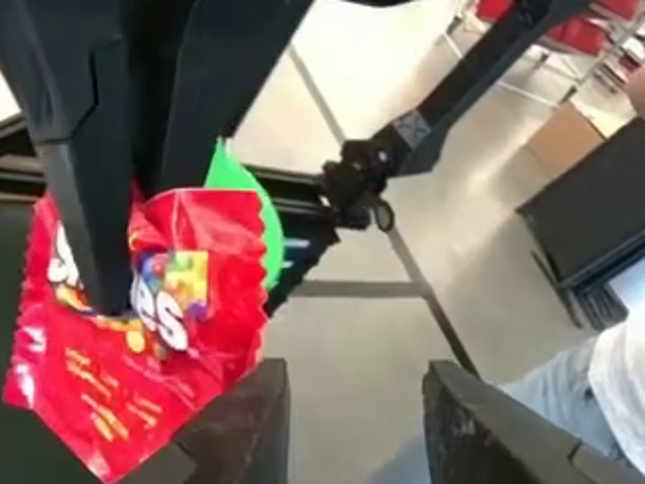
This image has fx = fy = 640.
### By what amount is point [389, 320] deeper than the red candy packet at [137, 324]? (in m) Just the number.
2.07

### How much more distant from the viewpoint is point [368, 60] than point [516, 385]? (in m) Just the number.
2.58

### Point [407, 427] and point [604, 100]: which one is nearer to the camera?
point [407, 427]

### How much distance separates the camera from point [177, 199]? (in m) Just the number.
0.12

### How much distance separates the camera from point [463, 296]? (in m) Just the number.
2.50

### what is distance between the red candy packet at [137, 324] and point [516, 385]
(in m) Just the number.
0.85

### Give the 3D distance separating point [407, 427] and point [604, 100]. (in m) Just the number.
2.88

